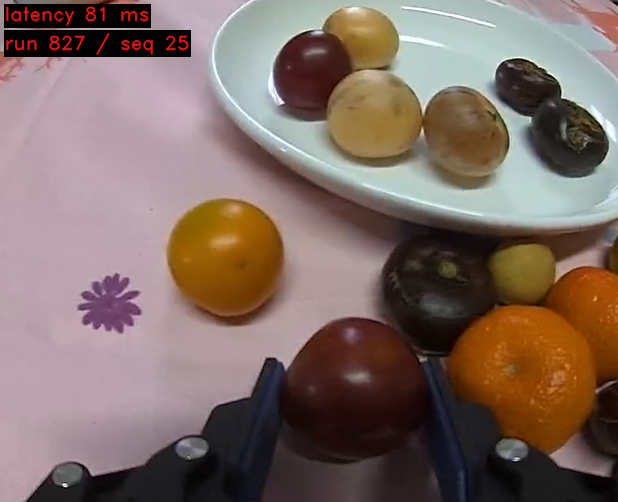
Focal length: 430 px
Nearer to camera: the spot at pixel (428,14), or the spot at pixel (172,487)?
the spot at pixel (172,487)
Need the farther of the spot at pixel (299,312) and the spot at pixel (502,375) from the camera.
the spot at pixel (299,312)
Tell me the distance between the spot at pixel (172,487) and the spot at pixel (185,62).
24.9 cm
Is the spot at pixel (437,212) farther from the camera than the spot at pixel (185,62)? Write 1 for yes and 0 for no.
0
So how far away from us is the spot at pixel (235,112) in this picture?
16.1 cm
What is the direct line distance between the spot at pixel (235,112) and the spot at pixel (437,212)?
8.7 cm
